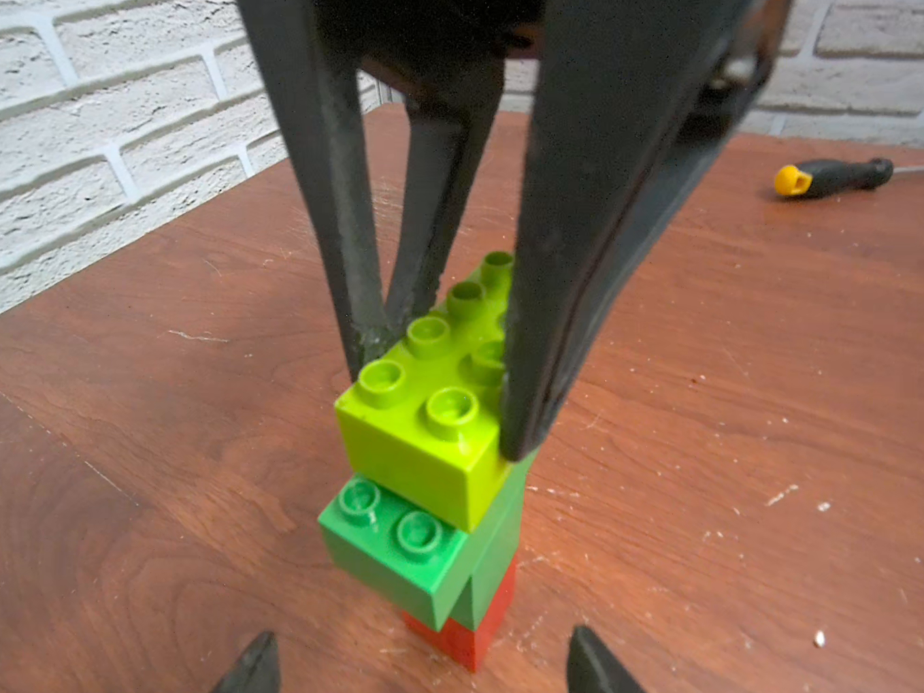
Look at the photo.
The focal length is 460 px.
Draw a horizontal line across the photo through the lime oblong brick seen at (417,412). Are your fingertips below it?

Yes.

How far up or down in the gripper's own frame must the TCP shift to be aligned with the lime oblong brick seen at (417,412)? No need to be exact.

The gripper should go 0.05 metres up.

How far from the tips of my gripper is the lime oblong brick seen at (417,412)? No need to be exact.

It's 0.05 metres.

